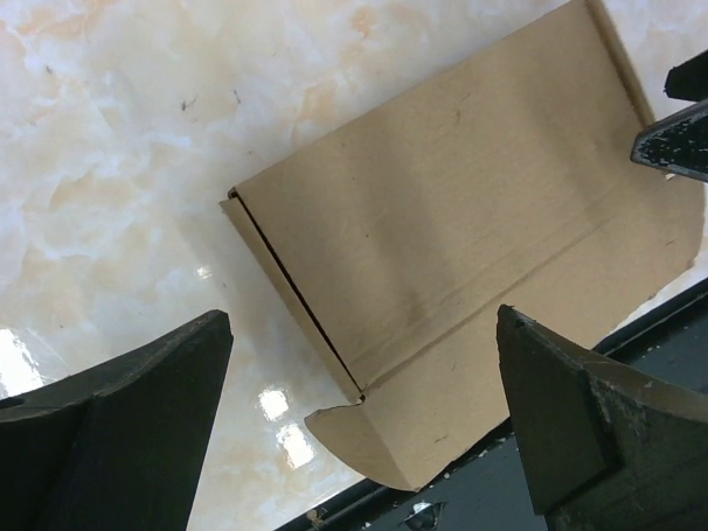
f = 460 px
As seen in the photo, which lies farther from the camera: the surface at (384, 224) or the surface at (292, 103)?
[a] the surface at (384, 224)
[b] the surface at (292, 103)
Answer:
[b] the surface at (292, 103)
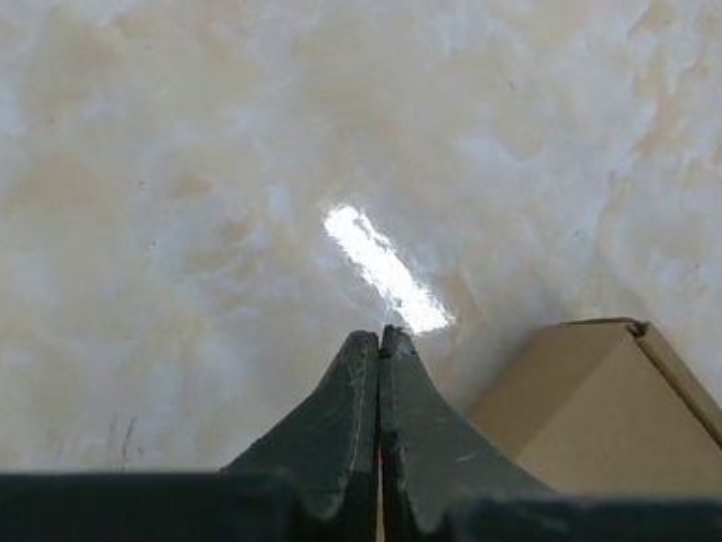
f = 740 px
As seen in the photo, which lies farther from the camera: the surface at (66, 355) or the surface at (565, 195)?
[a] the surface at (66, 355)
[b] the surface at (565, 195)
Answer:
[b] the surface at (565, 195)
